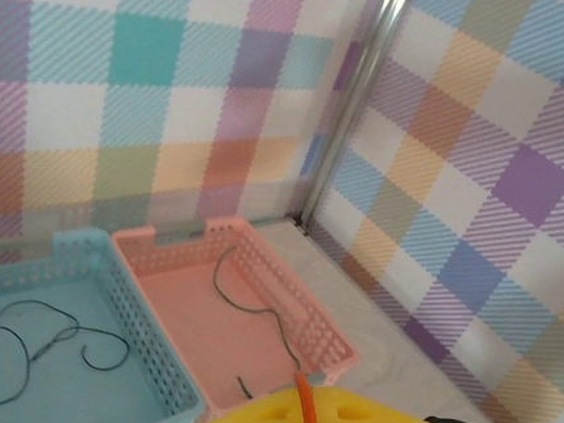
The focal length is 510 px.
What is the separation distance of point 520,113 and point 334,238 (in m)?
0.425

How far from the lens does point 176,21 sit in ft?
2.058

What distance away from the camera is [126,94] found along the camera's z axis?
25.47 inches

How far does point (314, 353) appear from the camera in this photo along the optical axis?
67.9 centimetres

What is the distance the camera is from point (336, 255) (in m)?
0.997

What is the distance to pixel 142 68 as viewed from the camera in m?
0.638

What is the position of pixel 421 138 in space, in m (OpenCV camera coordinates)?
(0.226, -0.118, 0.818)

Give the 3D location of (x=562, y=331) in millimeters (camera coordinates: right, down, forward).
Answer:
(389, 167, 684)

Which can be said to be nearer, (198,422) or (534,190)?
(198,422)

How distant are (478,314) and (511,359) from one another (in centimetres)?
8.1

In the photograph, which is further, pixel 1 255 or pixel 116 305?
pixel 116 305

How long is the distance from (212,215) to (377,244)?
0.296 metres

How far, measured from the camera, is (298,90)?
2.708 ft

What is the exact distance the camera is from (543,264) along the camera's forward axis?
0.692m

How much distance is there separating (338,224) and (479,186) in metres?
0.306

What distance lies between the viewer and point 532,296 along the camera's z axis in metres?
0.711

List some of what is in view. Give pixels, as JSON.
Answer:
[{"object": "orange strand", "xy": [304, 400]}]

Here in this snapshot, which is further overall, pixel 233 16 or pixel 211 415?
pixel 233 16
